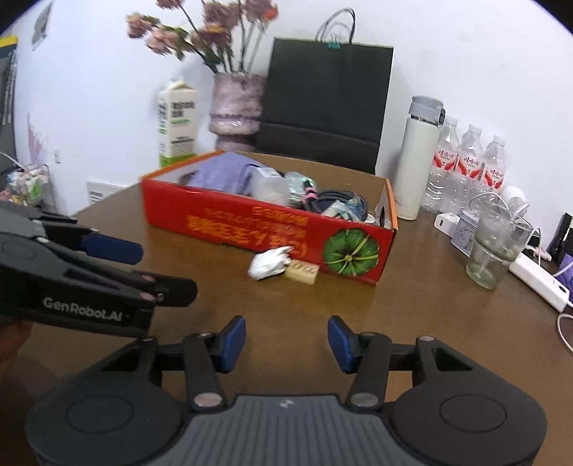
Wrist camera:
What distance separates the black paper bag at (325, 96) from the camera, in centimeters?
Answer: 44.3
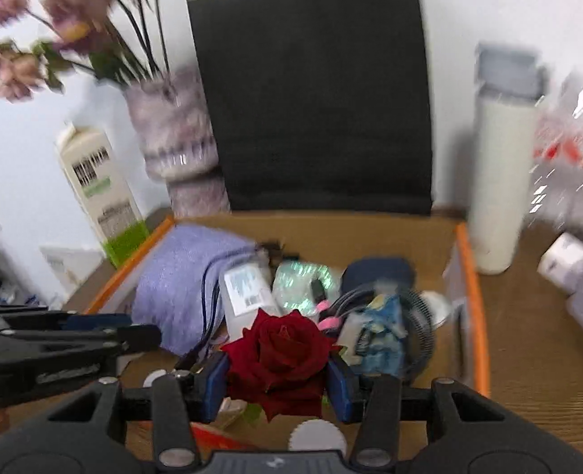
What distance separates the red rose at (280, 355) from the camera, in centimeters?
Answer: 12.1
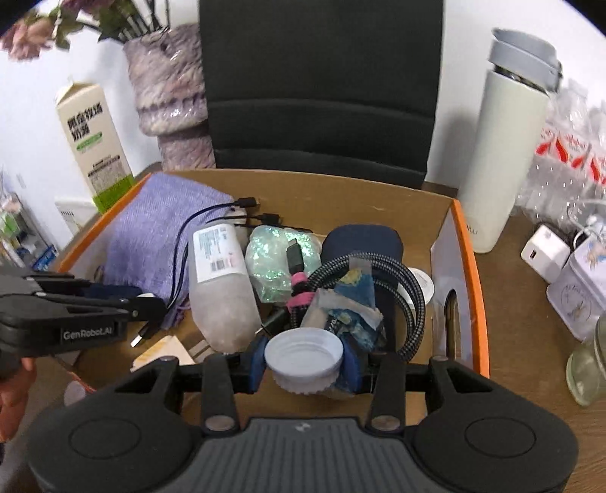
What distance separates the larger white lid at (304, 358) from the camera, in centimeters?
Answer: 11.5
